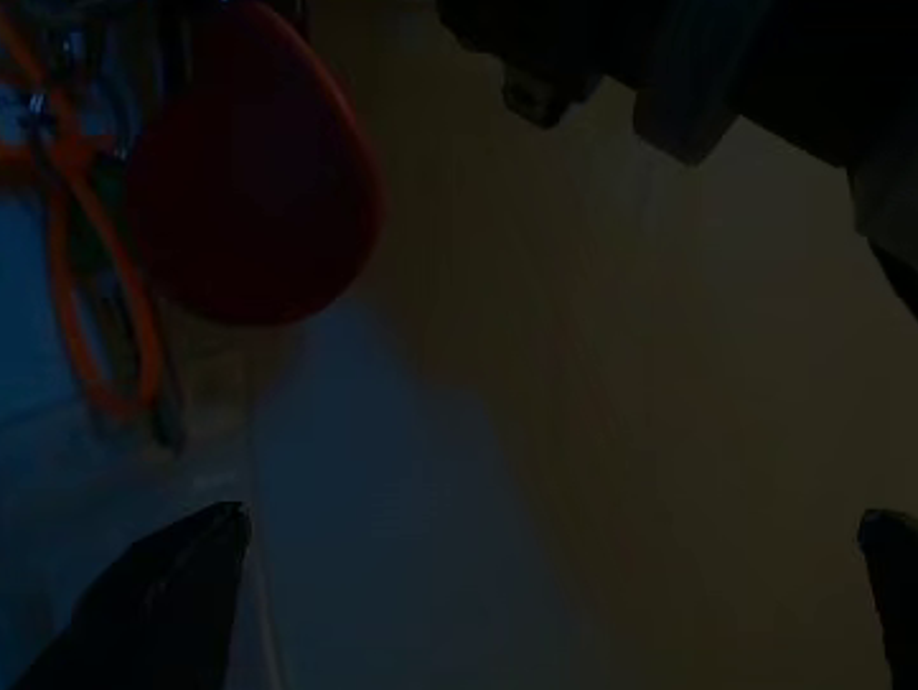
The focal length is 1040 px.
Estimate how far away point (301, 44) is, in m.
0.143
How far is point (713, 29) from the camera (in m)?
0.115
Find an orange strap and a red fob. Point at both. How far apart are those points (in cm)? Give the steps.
Orange strap: at (72, 243), depth ≈ 15.7 cm
Red fob: at (247, 169), depth ≈ 15.1 cm
Offset in the image plane ≈ 3.0 cm
Depth offset = 15.7 - 15.1 = 0.6 cm
Distance = √(offset in the image plane² + depth offset²) = √(3.0² + 0.6²) = 3.1 cm
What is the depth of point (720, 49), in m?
0.116
